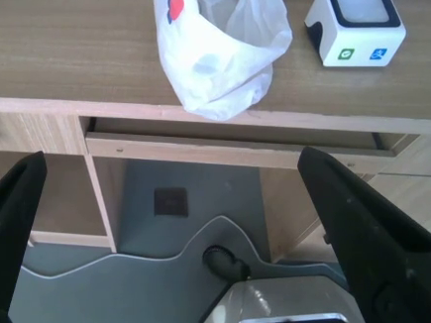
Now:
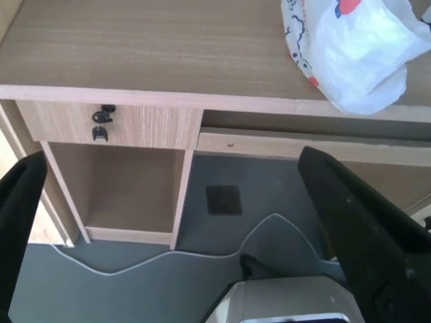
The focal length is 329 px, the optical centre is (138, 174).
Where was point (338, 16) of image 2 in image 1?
[169, 22]
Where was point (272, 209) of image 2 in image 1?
[218, 211]
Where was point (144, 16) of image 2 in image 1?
[31, 21]
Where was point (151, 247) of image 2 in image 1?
[91, 249]
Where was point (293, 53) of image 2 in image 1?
hidden
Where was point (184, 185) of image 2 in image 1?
[97, 189]
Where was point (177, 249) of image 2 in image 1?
[119, 251]
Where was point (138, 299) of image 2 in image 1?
[75, 302]
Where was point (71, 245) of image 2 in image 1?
hidden
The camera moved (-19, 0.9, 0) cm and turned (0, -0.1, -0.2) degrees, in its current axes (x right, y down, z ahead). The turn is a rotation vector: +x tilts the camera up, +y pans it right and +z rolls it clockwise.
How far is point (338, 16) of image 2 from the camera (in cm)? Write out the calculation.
Match in image 1: (169, 22)
Lens distortion: small
With the camera's turn undone = (169, 22) rotated by (0, 0.1, 0.2) degrees = (170, 22)
Shift in x = 170 - 338 = -168 px
Pixels from centre = 170 - 138 = 32 px
Depth = (focal length × move right - pixels from centre × move ahead) / shift = (329 × (-19) - 32 × 0) / (-168) = (-6251 - 0) / (-168) = -6251 / (-168) = 37.2 cm
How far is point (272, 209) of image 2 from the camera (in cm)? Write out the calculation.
Match in image 1: (218, 211)
Lens distortion: small
With the camera's turn undone = (218, 211) rotated by (0, 0.1, 0.2) degrees = (218, 211)
Shift in x = 218 - 272 = -54 px
Pixels from centre = 218 - 138 = 80 px
Depth = (focal length × move right - pixels from centre × move ahead) / shift = (329 × (-19) - 80 × 0) / (-54) = (-6251 - 0) / (-54) = -6251 / (-54) = 115.8 cm
